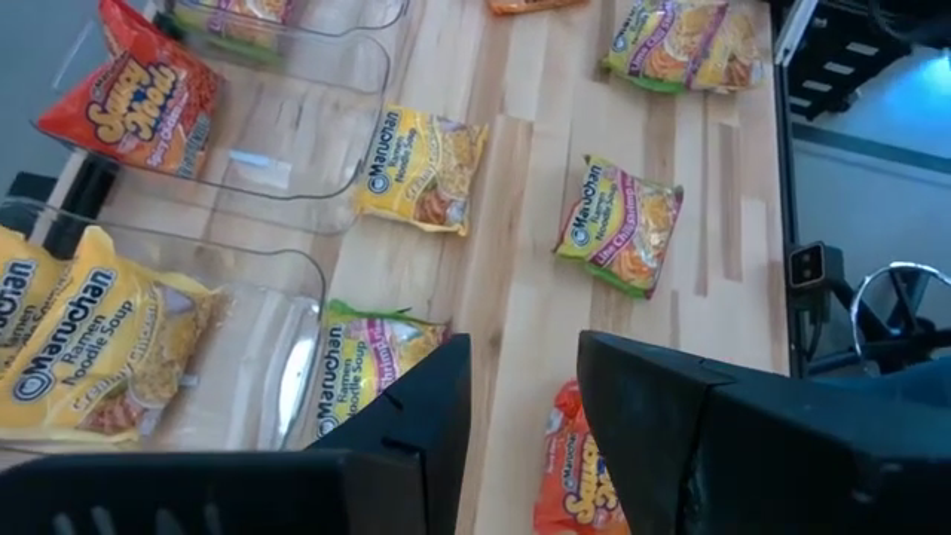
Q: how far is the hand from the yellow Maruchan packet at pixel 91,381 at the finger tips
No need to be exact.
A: 38 cm
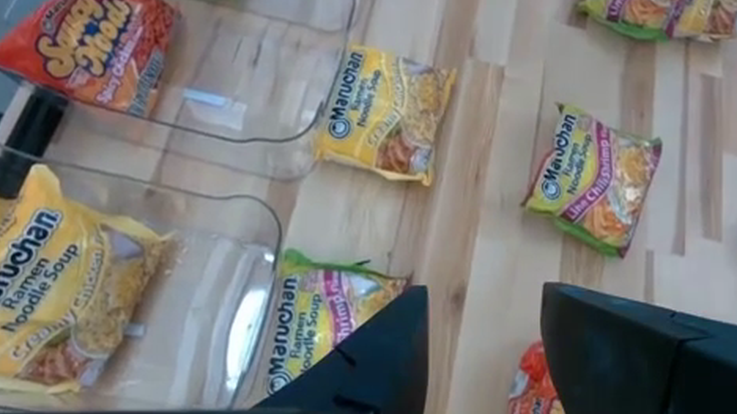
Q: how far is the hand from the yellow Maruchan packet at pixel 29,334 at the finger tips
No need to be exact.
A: 38 cm
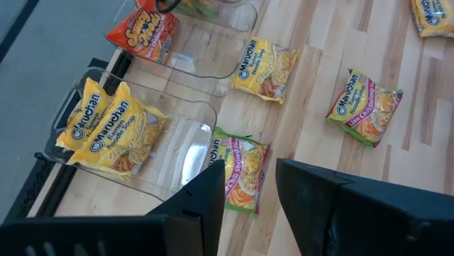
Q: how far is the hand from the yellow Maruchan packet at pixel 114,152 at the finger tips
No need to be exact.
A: 35 cm
